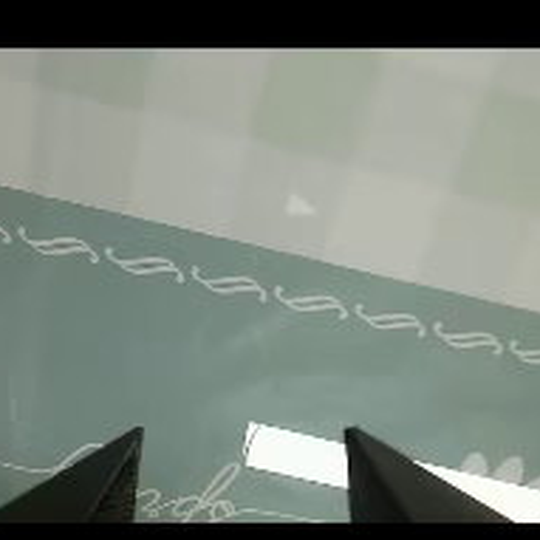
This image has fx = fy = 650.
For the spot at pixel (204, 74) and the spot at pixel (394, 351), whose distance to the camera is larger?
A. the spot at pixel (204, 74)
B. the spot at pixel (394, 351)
B. the spot at pixel (394, 351)
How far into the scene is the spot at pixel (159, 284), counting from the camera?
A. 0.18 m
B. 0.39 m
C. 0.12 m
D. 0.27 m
D. 0.27 m
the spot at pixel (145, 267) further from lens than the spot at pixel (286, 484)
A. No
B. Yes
A. No
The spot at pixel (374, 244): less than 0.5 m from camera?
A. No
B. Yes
B. Yes
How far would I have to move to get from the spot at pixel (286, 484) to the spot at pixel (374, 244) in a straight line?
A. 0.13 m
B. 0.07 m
A. 0.13 m
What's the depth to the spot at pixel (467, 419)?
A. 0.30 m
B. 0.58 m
A. 0.30 m
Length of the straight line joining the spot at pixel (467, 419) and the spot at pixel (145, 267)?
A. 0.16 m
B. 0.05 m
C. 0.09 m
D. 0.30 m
A. 0.16 m
